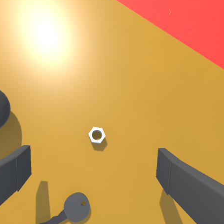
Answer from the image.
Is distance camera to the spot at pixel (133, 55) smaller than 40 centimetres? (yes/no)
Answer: Yes
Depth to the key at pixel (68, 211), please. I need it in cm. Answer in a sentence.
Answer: The key at pixel (68, 211) sits about 12.9 centimetres away.
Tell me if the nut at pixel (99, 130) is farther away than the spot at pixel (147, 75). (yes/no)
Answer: No
